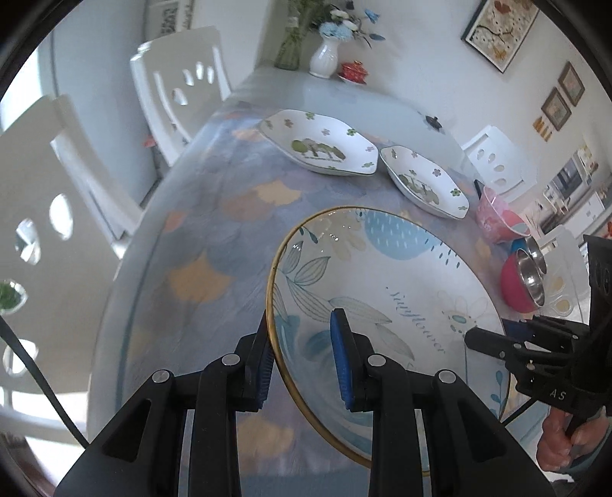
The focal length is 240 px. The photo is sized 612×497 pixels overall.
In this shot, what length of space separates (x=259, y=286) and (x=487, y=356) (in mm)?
217

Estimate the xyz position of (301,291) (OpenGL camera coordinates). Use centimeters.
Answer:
(-0.1, -2.1, -14.0)

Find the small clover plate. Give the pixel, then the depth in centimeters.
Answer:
(425,181), 40.3 centimeters

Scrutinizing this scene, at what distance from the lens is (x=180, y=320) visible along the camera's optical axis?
0.177 meters

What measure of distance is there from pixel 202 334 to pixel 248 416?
0.078 m

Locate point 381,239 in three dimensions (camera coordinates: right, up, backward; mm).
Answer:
(65, 14, -189)

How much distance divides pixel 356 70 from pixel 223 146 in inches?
25.44

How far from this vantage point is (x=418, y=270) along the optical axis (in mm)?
191

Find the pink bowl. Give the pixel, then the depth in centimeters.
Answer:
[497, 221], 33.0 centimeters

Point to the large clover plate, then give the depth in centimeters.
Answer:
[319, 143], 36.8 centimeters

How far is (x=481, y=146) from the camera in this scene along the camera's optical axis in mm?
669

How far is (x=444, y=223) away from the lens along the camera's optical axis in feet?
1.140

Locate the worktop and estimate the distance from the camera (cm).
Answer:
[199,244], 21.9 cm

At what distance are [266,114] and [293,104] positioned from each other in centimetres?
10.0

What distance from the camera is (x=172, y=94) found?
1.054 ft

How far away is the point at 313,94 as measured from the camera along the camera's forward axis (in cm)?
51.8

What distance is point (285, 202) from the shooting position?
0.276m

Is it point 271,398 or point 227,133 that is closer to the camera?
point 271,398

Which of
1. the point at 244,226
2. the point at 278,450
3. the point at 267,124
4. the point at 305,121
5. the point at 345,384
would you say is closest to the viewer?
the point at 345,384

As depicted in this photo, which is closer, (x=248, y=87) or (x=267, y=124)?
(x=267, y=124)

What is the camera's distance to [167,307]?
0.589ft
